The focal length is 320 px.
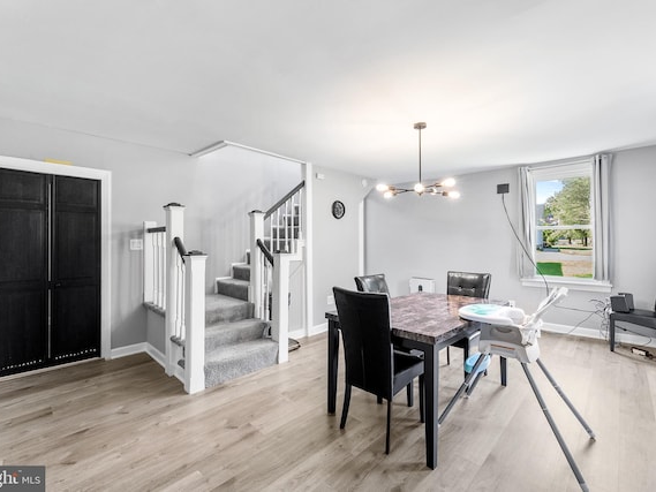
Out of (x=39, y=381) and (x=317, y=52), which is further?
(x=39, y=381)

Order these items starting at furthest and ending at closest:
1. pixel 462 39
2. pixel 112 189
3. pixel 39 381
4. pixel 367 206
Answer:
1. pixel 367 206
2. pixel 112 189
3. pixel 39 381
4. pixel 462 39

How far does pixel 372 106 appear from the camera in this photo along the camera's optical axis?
8.68 feet

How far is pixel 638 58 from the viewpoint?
1.91 m

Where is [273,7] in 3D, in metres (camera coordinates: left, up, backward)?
(0.26, 1.17, -1.56)

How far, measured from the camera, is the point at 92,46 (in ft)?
6.18

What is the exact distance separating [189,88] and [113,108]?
2.92ft

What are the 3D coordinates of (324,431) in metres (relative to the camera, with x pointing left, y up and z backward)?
(0.02, -1.28, -2.19)

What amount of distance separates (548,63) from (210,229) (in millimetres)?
3955

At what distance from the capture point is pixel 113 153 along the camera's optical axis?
3.56 meters

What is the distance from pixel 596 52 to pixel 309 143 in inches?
99.1

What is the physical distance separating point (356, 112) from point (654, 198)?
3797 millimetres

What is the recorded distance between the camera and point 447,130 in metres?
3.20

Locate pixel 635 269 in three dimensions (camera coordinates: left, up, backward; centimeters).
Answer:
(-378, -28, -382)

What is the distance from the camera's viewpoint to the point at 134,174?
369 centimetres

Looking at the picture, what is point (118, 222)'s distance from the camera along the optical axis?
3.60 meters

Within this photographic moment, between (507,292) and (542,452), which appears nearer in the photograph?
(542,452)

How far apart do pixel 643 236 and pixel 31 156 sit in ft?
22.1

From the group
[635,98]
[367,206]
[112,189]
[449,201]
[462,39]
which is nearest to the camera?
[462,39]

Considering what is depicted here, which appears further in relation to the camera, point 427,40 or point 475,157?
point 475,157

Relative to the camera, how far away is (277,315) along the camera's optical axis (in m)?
3.45

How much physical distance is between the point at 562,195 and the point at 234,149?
15.7 feet

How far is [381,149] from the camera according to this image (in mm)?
3849
